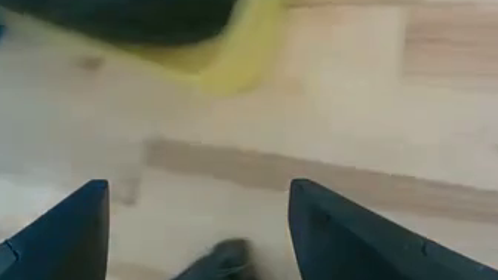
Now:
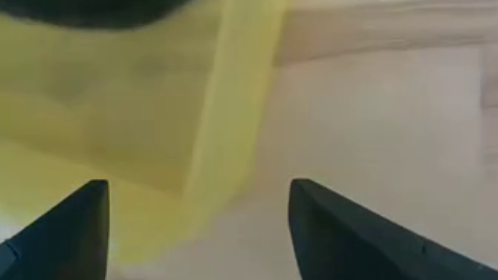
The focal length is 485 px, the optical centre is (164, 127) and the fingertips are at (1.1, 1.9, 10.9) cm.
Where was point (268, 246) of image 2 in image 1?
[265, 119]
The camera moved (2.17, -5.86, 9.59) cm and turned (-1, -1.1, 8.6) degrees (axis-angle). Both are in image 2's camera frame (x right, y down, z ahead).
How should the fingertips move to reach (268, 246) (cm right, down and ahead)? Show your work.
In image 1: (265, 119)
Lens distortion: small
Corrected for the turn = (265, 119) rotated by (1, 1.1, -8.6) degrees = (272, 95)
Shift in y = 95 − 246 = -151 px
Pixels from centre = 95 − 127 = -32 px
Depth = (focal length × move down − pixels from centre × move ahead) / shift = (485 × (-5.86) − (-32) × 9.59) / (-151) = (-2842.1 − (-306.88)) / (-151) = -2535.22 / (-151) = 16.8 cm
Right of the camera = (x − centre x) × depth / focal length = (268 − 164) × 16.8 / 485 = 3.6 cm
Down from the camera = (y − centre y) × depth / focal length = (246 − 127) × 16.8 / 485 = 4.1 cm
Offset = (right, down, depth) − fingertips = (3.6, 4.1, 16.8) − (1.1, 1.9, 10.9) = (2.5, 2.2, 5.9) cm
Between the fingers? no
